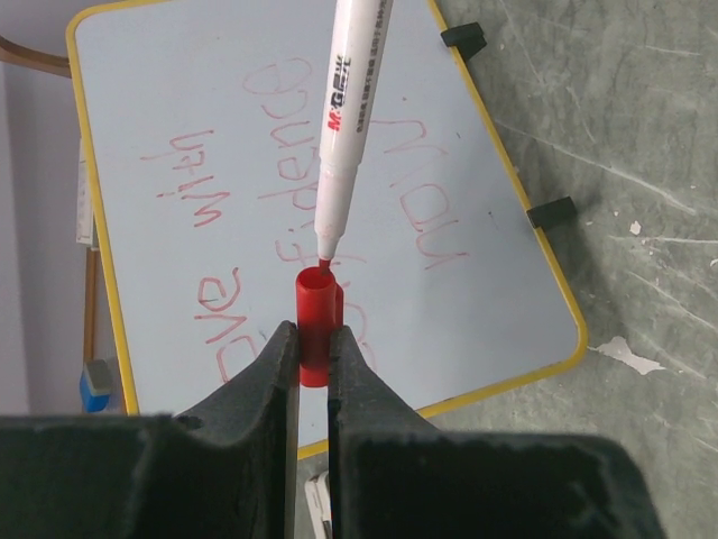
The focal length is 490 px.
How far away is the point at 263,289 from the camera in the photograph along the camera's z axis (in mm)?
296

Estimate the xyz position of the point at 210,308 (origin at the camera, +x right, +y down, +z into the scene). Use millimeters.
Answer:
(-90, 23, 289)

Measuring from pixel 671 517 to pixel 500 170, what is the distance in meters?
0.245

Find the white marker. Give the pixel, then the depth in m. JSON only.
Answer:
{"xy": [352, 112], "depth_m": 0.099}

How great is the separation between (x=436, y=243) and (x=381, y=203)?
45mm

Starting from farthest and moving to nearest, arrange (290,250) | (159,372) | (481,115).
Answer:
(481,115) → (290,250) → (159,372)

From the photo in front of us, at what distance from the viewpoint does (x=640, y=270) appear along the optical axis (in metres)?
0.314

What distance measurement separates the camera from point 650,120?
0.310 m

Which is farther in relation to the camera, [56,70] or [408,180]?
[56,70]

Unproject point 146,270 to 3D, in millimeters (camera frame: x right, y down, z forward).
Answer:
(-131, 0, 293)

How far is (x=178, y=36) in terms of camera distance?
13.86 inches

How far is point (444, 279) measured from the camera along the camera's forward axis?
31.2cm

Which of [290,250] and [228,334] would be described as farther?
[290,250]

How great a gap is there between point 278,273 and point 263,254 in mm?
16

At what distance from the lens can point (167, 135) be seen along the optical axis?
325mm

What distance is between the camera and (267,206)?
0.315m

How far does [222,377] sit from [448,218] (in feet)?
0.576

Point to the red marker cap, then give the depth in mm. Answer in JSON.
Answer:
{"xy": [318, 320], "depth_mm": 131}

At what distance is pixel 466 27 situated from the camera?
14.65 inches
